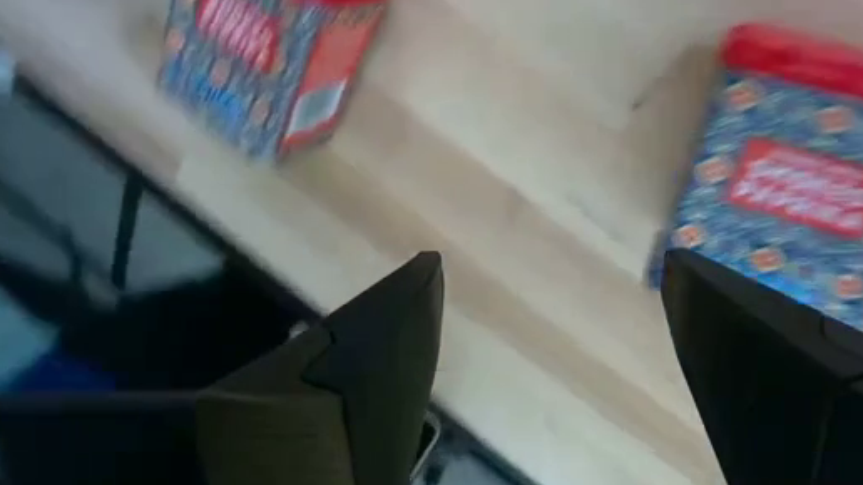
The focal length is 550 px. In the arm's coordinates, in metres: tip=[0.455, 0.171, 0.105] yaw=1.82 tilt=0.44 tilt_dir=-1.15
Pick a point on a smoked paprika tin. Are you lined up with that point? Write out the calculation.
Smoked paprika tin: at (845, 129)
Where the gripper would land: (667, 127)
Gap right in the picture: about 0.050 m
Gap up in the picture: about 0.019 m
Picture right, in the arm's axes = (cos(yaw), sin(yaw)) = (cos(1.82), sin(1.82)) = (-0.247, 0.969)
Picture up, in the arm's axes = (-sin(yaw), cos(yaw)) = (-0.969, -0.247)
Move = gap right * picture right + gap up * picture up = 0.050 * (-0.247, 0.969) + 0.019 * (-0.969, -0.247) = (-0.031, 0.044) m
Goal = tip + move = (0.455, 0.171) + (-0.031, 0.044) = (0.424, 0.215) m
Distance to move = sqrt((-0.031)^2 + 0.044^2) = 0.054 m
Lined up (within 0.02 m)? 0.054 >= 0.02, so no
